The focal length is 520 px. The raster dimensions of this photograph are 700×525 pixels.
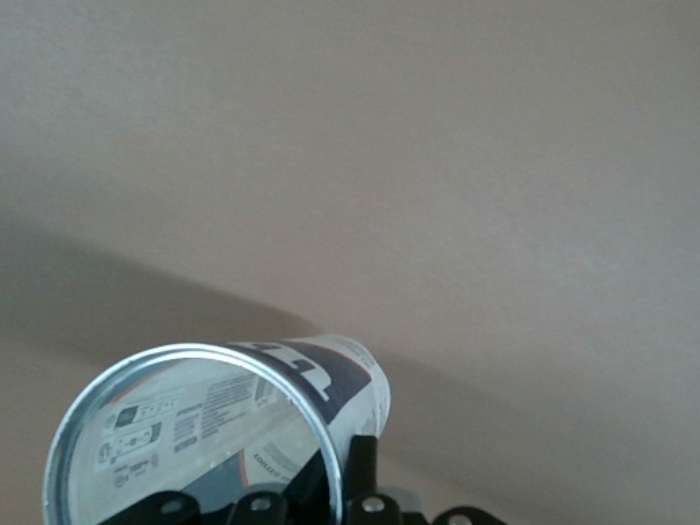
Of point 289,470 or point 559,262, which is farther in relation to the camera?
point 559,262

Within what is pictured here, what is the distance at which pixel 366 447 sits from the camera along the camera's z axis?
5.92 inches

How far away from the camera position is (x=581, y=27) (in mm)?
388

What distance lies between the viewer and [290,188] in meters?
0.381

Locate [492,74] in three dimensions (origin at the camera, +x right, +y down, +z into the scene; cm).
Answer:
(10.6, -13.8, 38.6)

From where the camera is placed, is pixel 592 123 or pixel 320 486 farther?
pixel 592 123

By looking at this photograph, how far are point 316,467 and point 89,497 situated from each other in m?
0.078

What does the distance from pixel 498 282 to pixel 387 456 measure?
160 mm

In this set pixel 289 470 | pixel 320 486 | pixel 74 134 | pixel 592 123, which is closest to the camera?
pixel 320 486

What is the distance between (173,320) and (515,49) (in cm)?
31.9

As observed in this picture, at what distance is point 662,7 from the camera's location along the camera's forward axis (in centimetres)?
39.1

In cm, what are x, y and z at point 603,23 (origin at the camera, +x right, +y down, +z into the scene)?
(19.0, -17.9, 38.9)

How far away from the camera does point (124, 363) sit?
0.501 feet

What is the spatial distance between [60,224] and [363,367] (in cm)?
25.5

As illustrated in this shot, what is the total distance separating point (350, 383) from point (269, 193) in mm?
222

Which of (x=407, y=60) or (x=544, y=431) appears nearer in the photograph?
(x=407, y=60)

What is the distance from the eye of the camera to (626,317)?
15.97 inches

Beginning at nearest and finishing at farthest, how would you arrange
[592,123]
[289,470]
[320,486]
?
[320,486]
[289,470]
[592,123]

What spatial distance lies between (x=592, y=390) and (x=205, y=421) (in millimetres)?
323

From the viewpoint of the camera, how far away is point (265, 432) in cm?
24.3

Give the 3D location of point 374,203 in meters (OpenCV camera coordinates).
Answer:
(0.018, -0.043, 0.386)

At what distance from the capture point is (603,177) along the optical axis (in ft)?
1.301

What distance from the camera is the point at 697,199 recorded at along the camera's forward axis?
0.403 m
